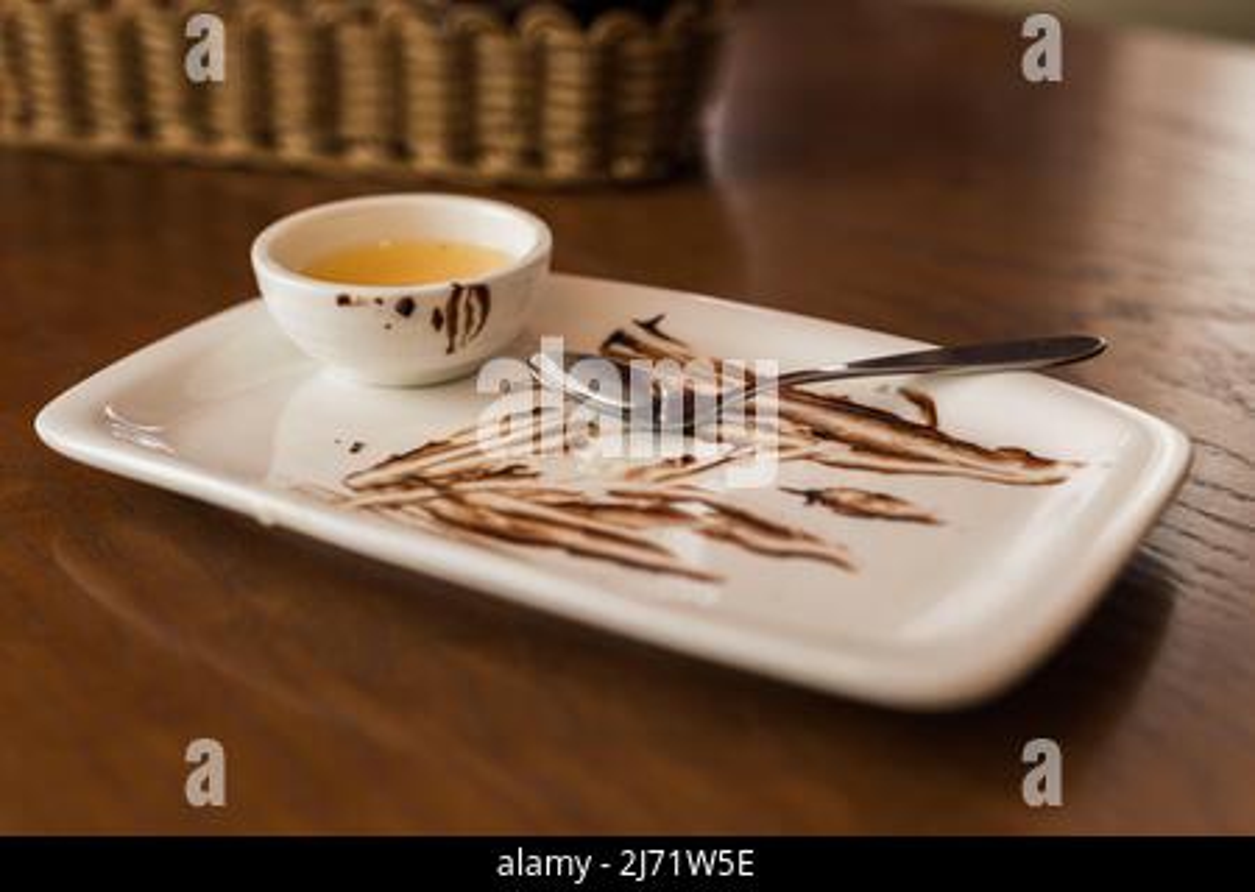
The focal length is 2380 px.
Q: How far apart, point to point, are the spot at pixel (285, 452) and the metal spoon handle seen at (960, 358)? Answer in centimeters.
A: ~15.6 cm
Q: Does the spot at pixel (1153, 227) or the small white bowl seen at (402, 308) sit farther from the camera?
A: the spot at pixel (1153, 227)
Q: Give me the range from the camera to the metal spoon handle. Answer in centimeters.
A: ~54.8 cm
Q: Along the viewing direction, how far away is the white rectangular plate? Answer in centimeters.
A: ~49.0 cm
Q: Depth of the spot at pixel (550, 65) minus depth of the spot at pixel (285, 452)? Answer in centimeters.
A: ~17.8 cm
Q: what is distance of the spot at pixel (1080, 701) to the camera
Answer in centimeters.
A: ~46.6 cm
